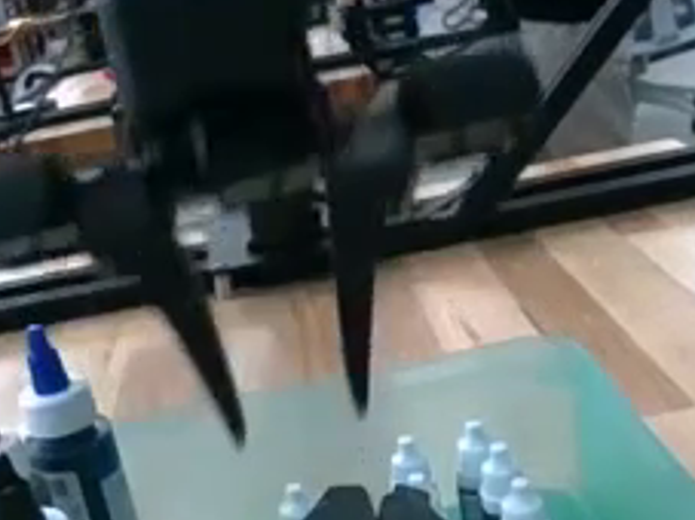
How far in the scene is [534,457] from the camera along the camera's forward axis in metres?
0.423

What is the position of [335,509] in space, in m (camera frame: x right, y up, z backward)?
(-0.001, -0.024, -0.095)

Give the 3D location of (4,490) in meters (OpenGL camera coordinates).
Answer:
(-0.096, -0.064, -0.265)

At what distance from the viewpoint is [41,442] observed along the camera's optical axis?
35.5 centimetres

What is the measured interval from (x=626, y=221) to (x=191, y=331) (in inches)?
21.24

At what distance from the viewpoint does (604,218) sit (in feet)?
2.557

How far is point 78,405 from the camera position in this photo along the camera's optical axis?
0.359 m

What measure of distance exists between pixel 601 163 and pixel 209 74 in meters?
0.633

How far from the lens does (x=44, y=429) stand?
1.164 ft

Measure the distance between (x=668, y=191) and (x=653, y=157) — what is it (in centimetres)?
6.4

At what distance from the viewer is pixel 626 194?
80.3cm

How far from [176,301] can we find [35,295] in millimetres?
564

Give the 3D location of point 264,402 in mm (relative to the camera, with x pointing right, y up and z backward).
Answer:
(-35, -60, -414)

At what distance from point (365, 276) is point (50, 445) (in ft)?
0.455

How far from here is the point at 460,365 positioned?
0.409 m

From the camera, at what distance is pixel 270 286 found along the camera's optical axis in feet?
2.557

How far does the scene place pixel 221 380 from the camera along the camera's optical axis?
11.96 inches
